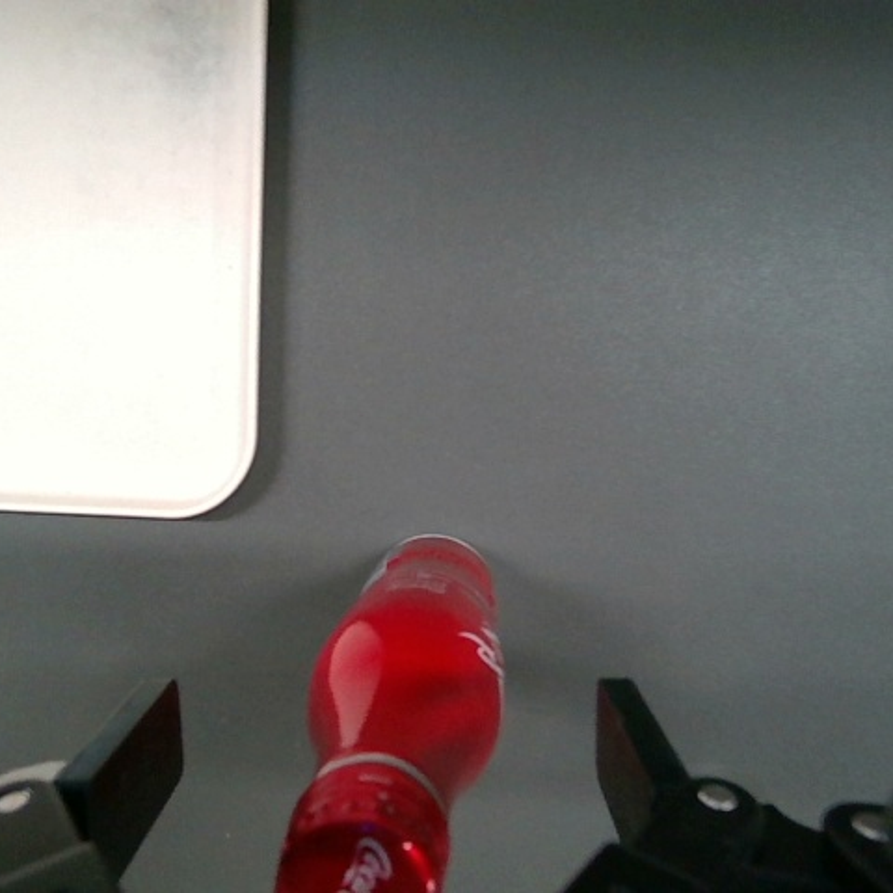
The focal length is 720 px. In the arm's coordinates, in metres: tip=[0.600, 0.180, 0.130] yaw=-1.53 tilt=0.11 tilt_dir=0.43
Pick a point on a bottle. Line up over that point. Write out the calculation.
Bottle: pixel (406, 689)
Where the gripper would land: (380, 693)
Offset right in the image ≈ 0.006 m
Offset up in the image ≈ -0.001 m
Image right, in the arm's axes = (cos(yaw), sin(yaw)) = (cos(-1.53), sin(-1.53)) = (0.041, -0.999)
Image up, in the arm's axes = (-sin(yaw), cos(yaw)) = (0.999, 0.041)
Move = offset right · image right + offset up · image up = 0.006 · (0.041, -0.999) + (-0.001) · (0.999, 0.041) = (-0.001, -0.006) m
Goal = tip + move = (0.600, 0.180) + (-0.001, -0.006) = (0.599, 0.174) m
Length of the move = √((-0.001)² + (-0.006)²) = 0.006 m
Already lined up (within 0.02 m)? 0.006 < 0.02, so yes
